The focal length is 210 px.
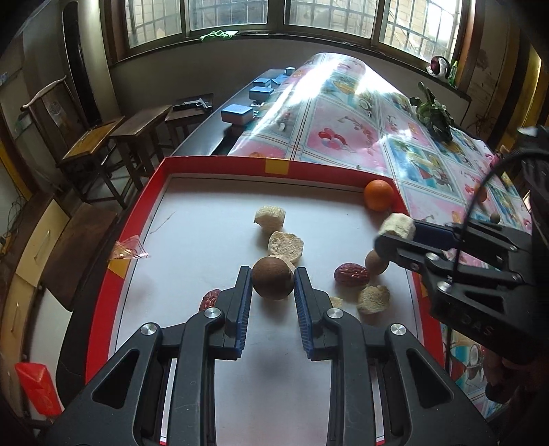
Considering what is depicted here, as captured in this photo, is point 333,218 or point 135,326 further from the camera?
point 333,218

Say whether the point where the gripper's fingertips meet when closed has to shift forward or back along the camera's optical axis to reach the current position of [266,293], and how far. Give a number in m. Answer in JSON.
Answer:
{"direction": "back", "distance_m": 0.018}

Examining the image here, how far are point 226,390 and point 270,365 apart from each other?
0.04 metres

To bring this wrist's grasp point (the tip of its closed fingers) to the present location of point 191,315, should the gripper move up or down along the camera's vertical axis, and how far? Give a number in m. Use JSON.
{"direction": "down", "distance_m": 0.033}

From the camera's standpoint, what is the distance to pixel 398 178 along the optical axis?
0.859ft

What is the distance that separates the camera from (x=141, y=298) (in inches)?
5.52

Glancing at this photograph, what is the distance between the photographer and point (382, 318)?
0.480 feet

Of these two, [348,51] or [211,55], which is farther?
[211,55]

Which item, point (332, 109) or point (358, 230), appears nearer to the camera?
point (358, 230)

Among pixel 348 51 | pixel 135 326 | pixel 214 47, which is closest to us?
pixel 135 326

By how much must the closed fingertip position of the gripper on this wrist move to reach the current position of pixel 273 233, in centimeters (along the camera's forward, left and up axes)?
(3.7, -0.2, 2.8)

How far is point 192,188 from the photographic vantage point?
0.702ft

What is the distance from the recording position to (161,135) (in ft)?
4.58

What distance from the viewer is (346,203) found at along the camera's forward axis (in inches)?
8.58

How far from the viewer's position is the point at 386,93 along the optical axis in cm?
41.5

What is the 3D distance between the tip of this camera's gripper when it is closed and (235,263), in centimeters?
4.8

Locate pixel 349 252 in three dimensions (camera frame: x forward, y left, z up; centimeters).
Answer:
(18.2, -7.1, -2.6)

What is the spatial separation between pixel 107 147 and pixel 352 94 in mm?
1316

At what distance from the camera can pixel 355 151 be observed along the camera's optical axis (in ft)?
0.96

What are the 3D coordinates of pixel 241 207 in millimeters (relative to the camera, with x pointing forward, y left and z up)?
(204, 29, 16)

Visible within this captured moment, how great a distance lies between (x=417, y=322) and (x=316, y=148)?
9.61 inches

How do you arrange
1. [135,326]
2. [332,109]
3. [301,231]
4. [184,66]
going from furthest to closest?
[184,66], [332,109], [301,231], [135,326]

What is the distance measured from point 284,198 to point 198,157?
10.2 centimetres

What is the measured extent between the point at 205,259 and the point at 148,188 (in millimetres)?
91

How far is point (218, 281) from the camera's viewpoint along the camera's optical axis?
0.16 metres

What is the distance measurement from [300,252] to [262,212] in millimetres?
45

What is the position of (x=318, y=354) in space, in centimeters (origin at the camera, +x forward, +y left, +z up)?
(6.7, -1.8, -4.9)
